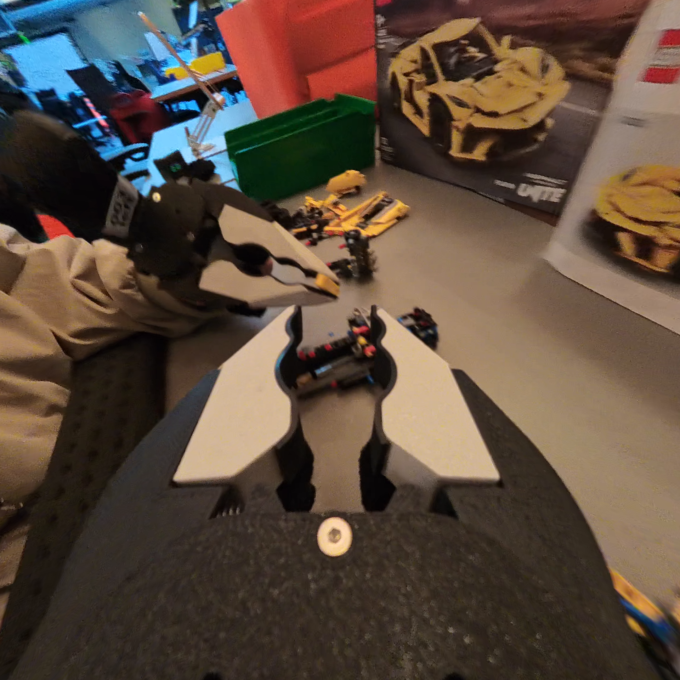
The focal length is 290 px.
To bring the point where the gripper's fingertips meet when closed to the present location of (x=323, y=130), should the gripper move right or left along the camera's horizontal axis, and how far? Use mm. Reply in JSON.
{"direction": "left", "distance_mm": 29}

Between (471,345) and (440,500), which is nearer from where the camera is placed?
(440,500)

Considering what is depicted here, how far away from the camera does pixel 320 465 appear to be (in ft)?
0.738

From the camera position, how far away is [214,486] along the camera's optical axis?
6.2cm

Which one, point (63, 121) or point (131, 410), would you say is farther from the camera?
point (63, 121)

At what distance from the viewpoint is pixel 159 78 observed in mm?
4308

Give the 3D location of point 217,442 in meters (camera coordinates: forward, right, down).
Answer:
(0.070, -0.030, 0.025)

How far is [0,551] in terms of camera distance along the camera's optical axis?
250 mm

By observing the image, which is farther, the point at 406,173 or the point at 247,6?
the point at 247,6

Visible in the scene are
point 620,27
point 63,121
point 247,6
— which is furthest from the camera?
point 63,121

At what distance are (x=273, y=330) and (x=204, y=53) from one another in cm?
433.3

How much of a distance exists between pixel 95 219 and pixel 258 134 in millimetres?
621

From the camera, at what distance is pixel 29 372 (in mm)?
288

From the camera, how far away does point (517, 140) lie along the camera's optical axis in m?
0.358

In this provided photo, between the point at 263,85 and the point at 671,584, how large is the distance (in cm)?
105.8

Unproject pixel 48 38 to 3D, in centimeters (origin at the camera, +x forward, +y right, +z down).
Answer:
(380.6, -388.6, -402.3)

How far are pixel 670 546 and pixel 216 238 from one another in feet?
1.137

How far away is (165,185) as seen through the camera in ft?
0.701

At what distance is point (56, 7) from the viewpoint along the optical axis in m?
3.865

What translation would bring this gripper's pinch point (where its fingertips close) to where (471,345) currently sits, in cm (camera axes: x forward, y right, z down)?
(11.6, 12.5, 2.0)

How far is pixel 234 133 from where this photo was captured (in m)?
0.641

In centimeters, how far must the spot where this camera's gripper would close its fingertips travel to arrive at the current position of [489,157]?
40.3

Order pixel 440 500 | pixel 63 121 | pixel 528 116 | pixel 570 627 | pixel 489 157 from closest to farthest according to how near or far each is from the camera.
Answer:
pixel 570 627 → pixel 440 500 → pixel 528 116 → pixel 489 157 → pixel 63 121

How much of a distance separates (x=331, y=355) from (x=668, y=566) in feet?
0.784

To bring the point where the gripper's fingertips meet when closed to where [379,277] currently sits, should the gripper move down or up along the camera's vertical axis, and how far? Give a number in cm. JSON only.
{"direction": "up", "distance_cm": 6.4}

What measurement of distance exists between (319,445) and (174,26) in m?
6.884

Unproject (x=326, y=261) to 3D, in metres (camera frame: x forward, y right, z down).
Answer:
(0.407, -0.019, -0.112)
